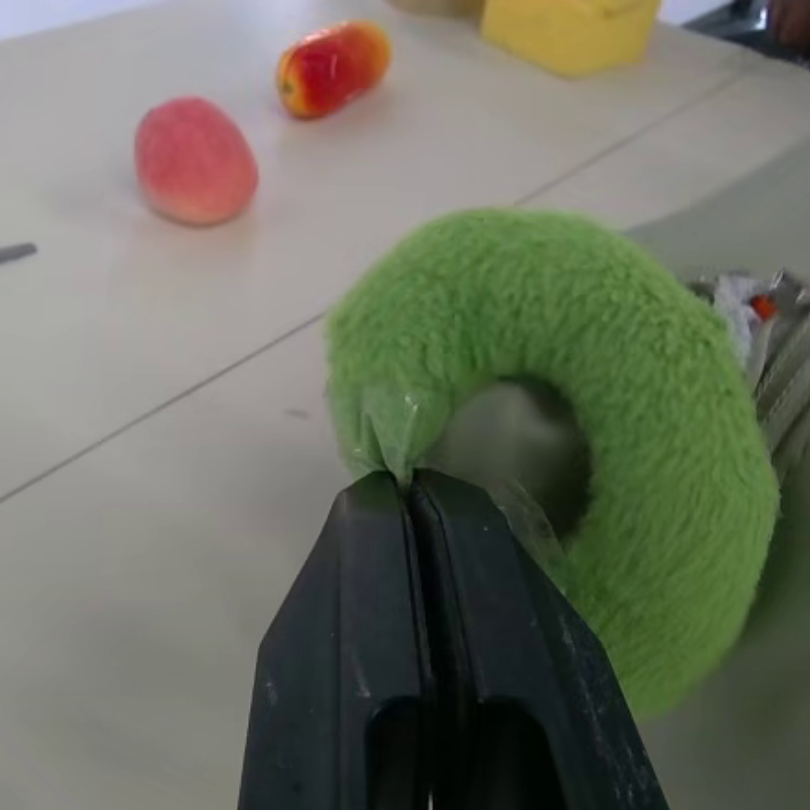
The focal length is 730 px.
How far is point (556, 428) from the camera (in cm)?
9.9
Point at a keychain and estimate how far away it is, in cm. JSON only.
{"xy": [615, 389], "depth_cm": 9.1}
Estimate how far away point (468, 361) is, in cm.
9.5
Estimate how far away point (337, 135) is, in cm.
46.5
